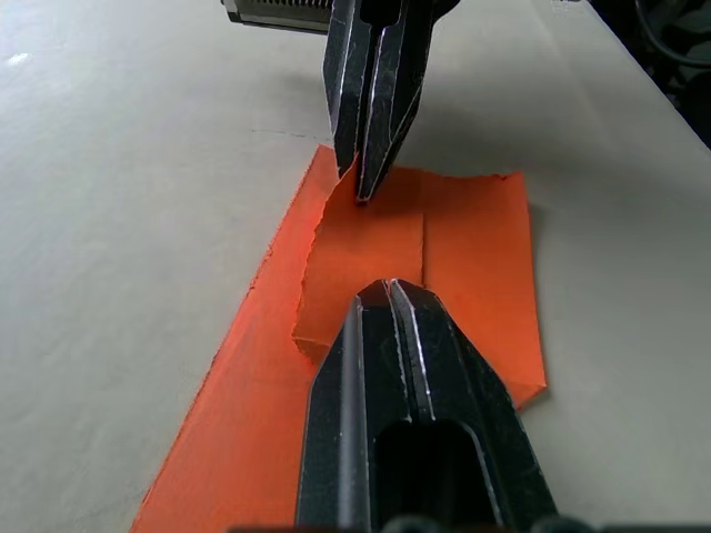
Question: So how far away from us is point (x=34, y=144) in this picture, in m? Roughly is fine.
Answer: Looks like 0.13 meters.

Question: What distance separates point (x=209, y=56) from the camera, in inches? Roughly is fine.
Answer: Approximately 7 inches.

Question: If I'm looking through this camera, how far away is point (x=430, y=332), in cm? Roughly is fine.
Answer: Close to 7 centimeters.

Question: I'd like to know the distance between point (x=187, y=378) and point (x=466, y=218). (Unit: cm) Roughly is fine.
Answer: My estimate is 9 centimeters.

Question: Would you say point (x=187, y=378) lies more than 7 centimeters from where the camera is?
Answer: Yep.

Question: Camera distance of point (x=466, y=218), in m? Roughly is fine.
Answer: Looks like 0.13 meters.

